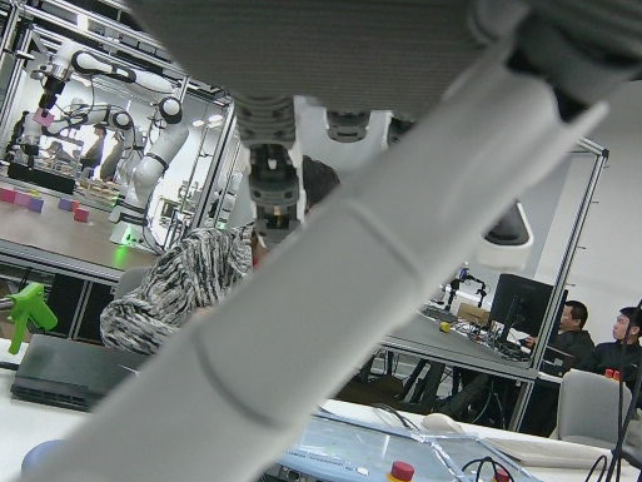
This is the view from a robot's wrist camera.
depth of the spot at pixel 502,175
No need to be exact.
9 cm
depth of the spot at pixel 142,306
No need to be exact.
129 cm
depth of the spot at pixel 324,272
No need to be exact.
8 cm
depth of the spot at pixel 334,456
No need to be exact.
73 cm
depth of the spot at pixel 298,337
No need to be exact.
8 cm
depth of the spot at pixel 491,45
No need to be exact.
9 cm
